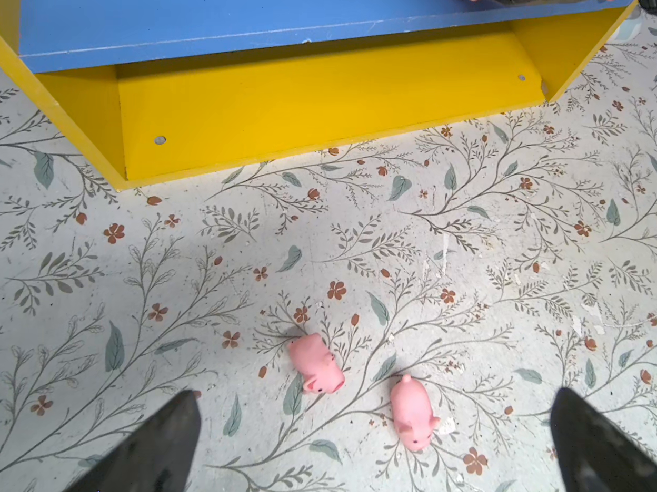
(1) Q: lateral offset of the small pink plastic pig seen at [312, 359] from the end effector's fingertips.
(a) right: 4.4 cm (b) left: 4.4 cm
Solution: (b)
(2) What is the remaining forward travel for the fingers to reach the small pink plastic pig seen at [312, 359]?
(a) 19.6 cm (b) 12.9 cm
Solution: (b)
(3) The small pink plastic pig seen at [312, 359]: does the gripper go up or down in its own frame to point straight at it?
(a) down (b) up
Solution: (a)
